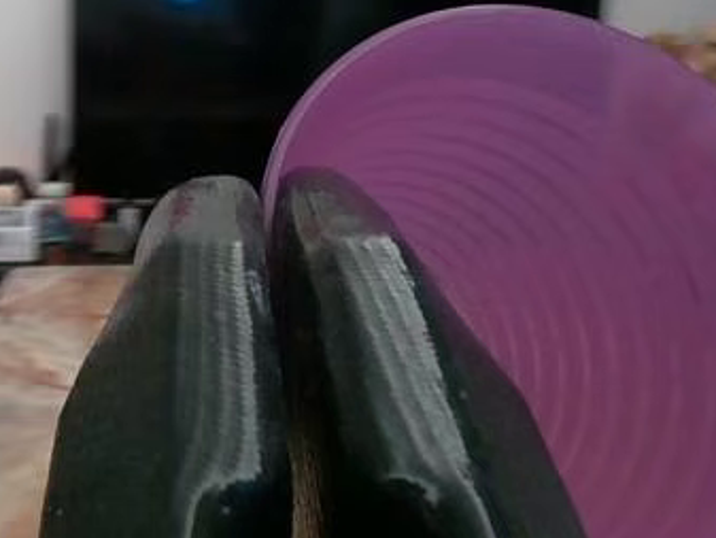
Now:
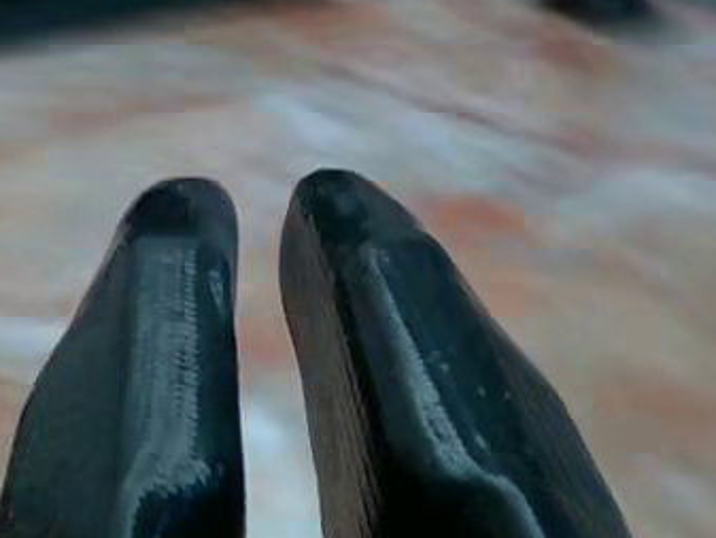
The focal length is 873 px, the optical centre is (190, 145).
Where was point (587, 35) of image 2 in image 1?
hidden
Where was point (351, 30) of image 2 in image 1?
hidden
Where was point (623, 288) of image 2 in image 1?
hidden
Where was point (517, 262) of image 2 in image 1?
hidden
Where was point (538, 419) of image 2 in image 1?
on the gripper
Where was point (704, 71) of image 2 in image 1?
out of view
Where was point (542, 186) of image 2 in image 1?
hidden
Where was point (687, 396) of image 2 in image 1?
hidden
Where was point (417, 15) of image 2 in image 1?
hidden
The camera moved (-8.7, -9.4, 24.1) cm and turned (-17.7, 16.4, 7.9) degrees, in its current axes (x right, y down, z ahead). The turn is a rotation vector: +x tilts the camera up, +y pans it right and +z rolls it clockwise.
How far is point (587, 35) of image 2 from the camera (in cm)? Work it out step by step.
Match in image 1: hidden, so can't triangulate
Estimated depth ≈ 79.9 cm
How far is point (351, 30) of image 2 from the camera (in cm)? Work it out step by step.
Match in image 1: hidden, so can't triangulate
Estimated depth ≈ 81.0 cm
